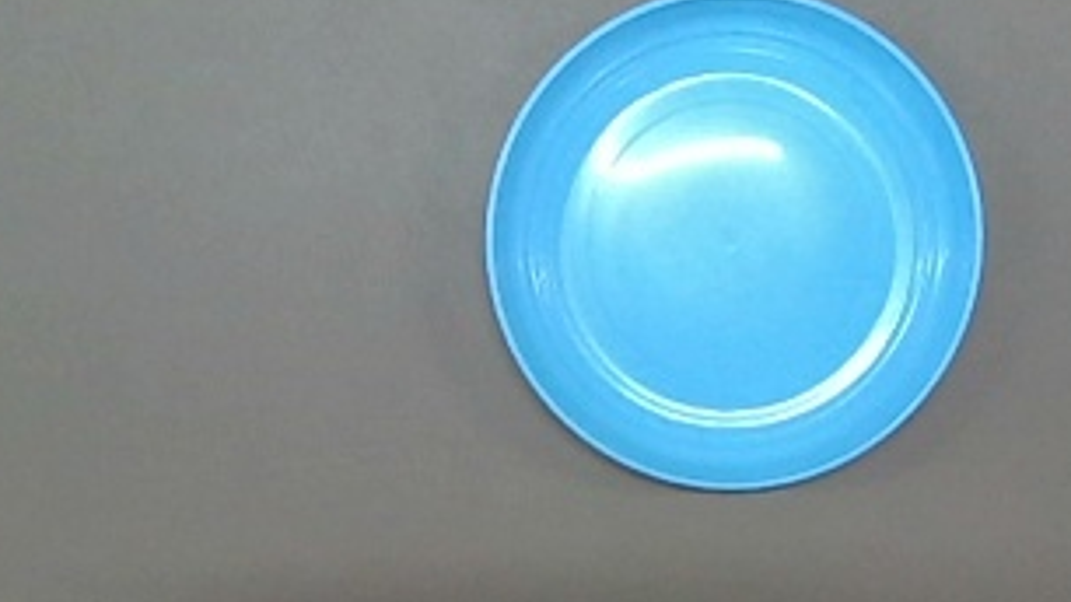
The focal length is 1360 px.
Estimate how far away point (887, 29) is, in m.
0.552
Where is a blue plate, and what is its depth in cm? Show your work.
Position in the image: (733, 208)
Edges: (488, 238), (981, 238)
Span in the image = 981 - 488 = 493 px
Real span ≈ 19.7 cm
Distance from the camera = focal length × real span / span in the image = 1360 × 19.7 / 493 = 54.3 cm
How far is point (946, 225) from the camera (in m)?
0.545
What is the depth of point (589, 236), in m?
0.551
